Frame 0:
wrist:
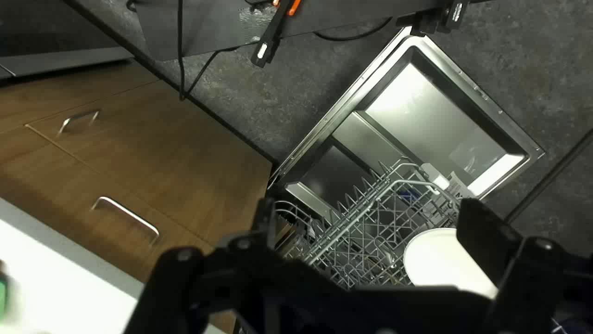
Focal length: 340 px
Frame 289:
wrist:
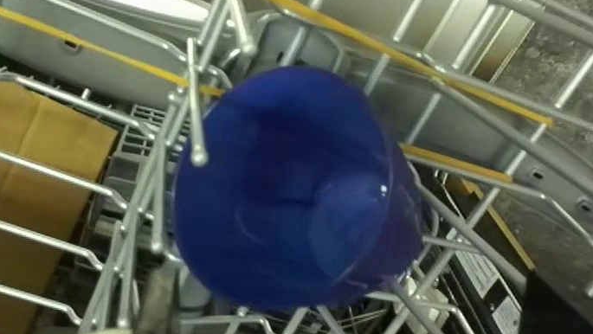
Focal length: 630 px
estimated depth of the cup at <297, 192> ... 22.2 cm
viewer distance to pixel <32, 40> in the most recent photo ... 24.7 cm
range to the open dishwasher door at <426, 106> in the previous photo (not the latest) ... 102.3 cm
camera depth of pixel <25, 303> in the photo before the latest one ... 44.6 cm
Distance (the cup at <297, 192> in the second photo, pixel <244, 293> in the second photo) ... 4.3 cm
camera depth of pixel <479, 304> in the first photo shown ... 8.9 cm
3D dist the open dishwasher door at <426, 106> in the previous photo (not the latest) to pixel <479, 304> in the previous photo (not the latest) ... 101.8 cm
